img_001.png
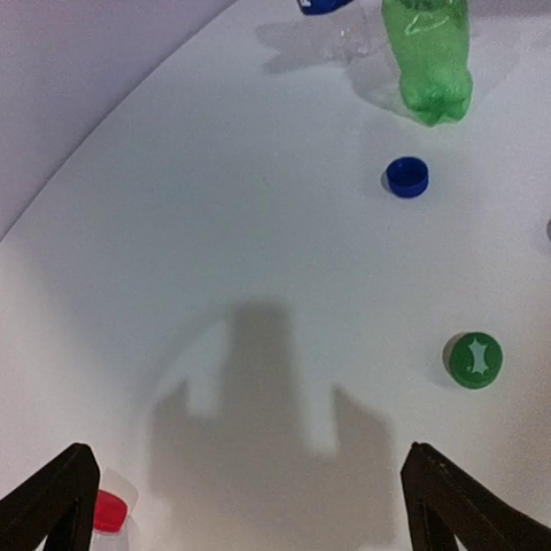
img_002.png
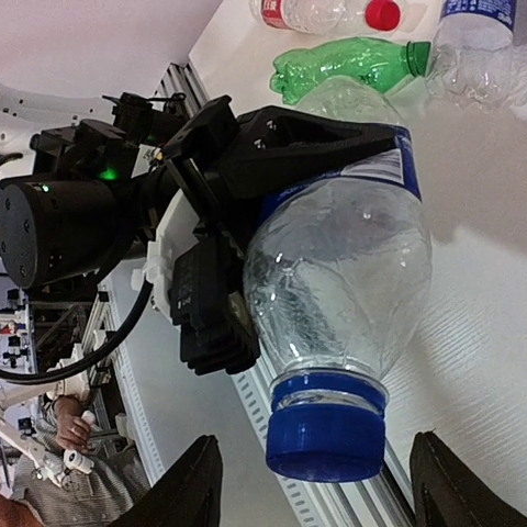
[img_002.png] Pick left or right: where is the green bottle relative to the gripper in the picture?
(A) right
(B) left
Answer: (A)
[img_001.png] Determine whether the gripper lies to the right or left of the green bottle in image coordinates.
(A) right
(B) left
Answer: (B)
